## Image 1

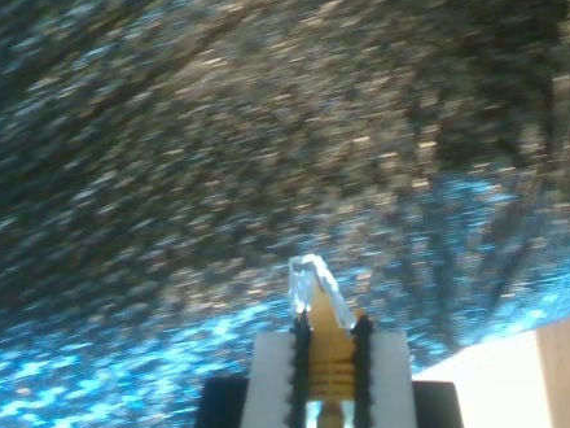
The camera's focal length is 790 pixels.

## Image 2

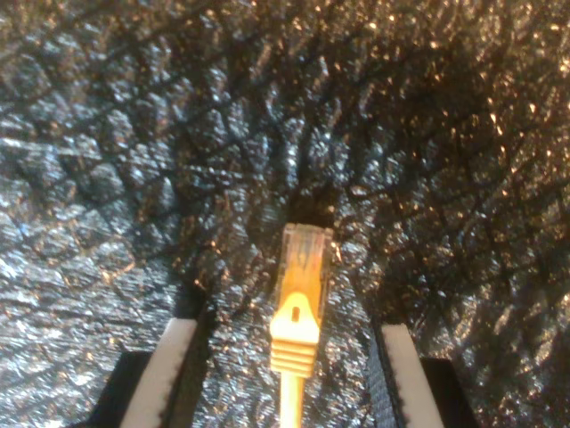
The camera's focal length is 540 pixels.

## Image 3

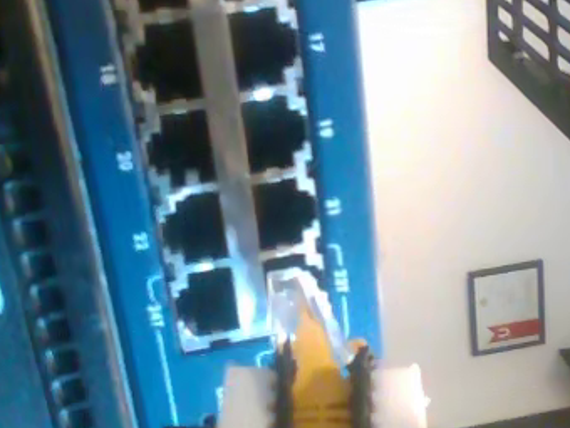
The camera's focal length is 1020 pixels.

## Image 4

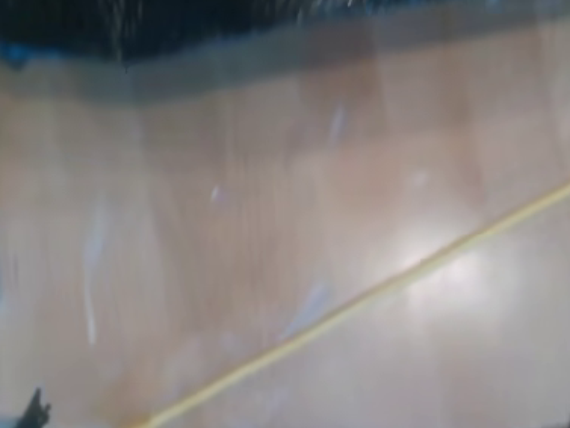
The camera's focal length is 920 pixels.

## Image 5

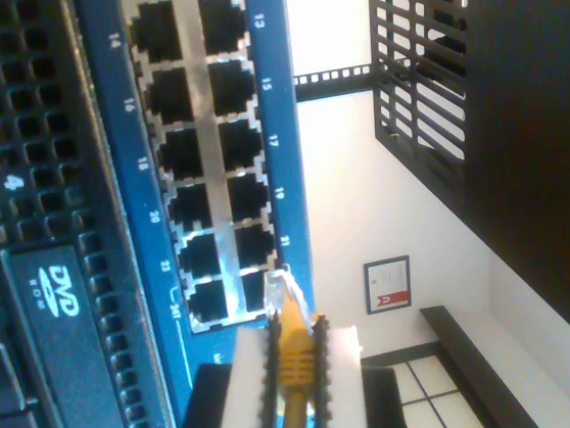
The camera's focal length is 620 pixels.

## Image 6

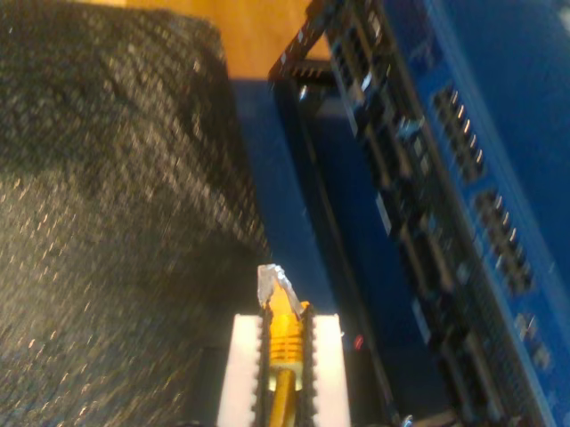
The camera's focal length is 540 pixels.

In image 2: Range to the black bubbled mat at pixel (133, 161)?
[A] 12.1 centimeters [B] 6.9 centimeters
A
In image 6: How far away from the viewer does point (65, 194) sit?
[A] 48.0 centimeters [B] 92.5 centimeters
A
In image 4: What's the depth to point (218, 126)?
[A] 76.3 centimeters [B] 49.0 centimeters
B
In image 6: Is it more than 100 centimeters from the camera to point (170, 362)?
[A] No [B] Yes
A
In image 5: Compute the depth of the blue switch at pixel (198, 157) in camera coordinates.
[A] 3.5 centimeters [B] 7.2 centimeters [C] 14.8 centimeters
C
